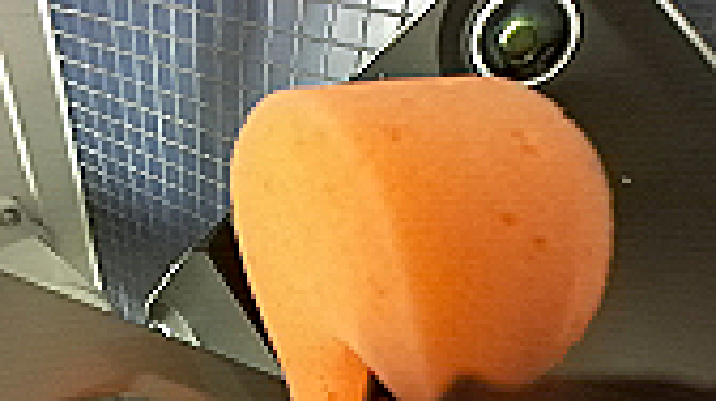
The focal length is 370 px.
Q1. Distance to the surface at [219, 147] exceeds distance to the surface at [662, 241] by how much? No need to be exact.
A1. 52 cm

Q2. Find which of the surface at [210, 44] and the surface at [78, 241] lies farther from the camera.
A2. The surface at [78, 241]

Q3. With the surface at [688, 356] as zero, what's the depth of the surface at [185, 155]? No need to be exact.
A3. 56 cm

